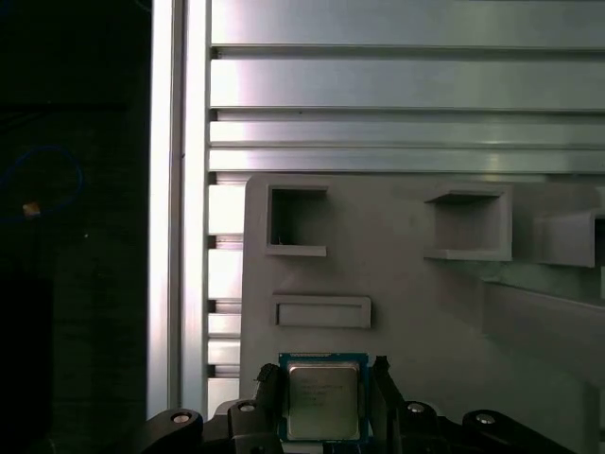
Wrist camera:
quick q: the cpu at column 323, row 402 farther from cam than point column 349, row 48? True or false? false
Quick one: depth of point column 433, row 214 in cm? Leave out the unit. 22.6
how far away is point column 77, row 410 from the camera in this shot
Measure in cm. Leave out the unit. 107.3
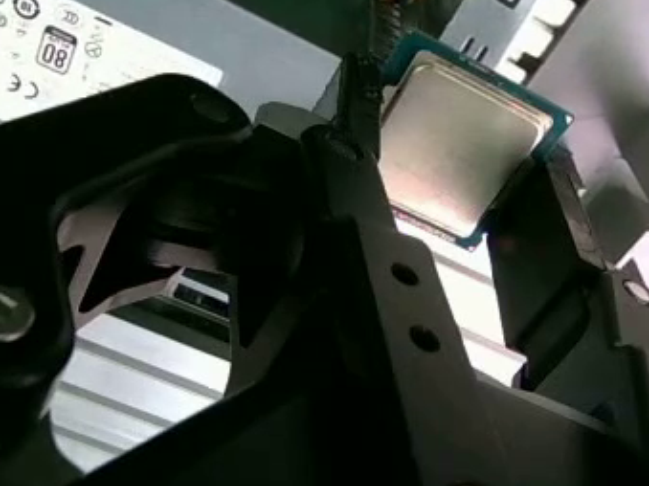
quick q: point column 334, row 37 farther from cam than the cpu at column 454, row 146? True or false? true
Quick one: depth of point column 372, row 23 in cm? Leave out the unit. 24.2
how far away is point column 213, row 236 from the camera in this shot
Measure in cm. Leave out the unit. 11.2
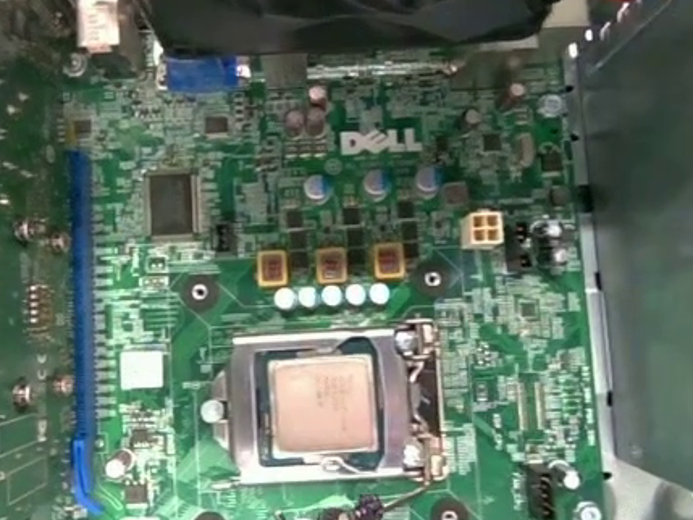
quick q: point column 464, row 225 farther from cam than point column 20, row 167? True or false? true
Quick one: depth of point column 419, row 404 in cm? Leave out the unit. 20.3
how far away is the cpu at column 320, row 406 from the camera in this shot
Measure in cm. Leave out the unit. 19.6
